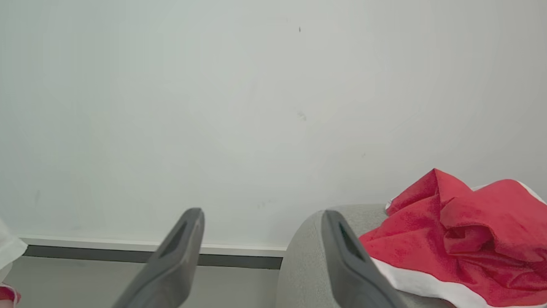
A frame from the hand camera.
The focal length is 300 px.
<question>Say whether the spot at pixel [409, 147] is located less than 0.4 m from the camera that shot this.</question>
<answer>no</answer>
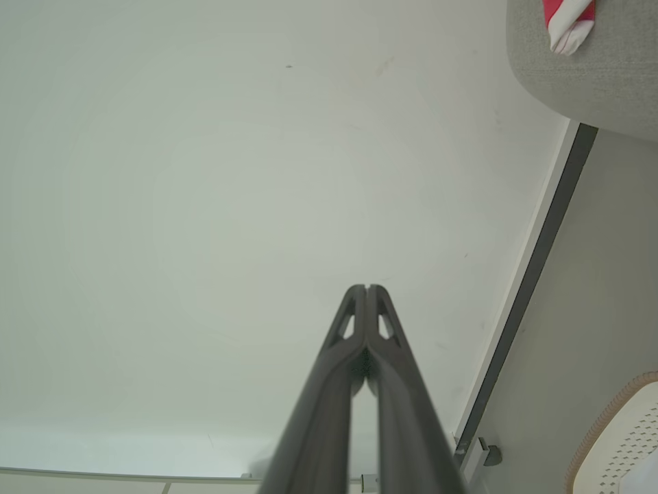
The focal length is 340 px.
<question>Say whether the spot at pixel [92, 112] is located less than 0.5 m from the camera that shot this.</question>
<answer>no</answer>
